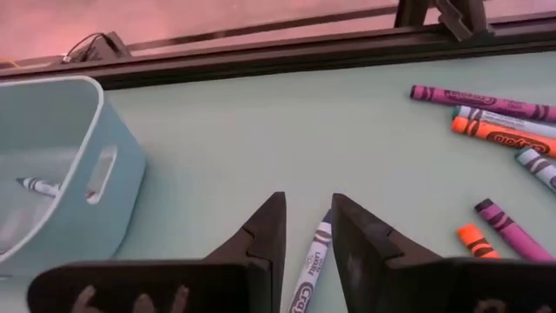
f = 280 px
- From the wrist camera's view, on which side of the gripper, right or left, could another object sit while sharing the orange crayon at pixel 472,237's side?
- right
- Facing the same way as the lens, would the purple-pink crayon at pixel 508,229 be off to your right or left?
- right
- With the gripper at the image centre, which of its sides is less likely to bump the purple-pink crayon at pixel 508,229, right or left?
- left
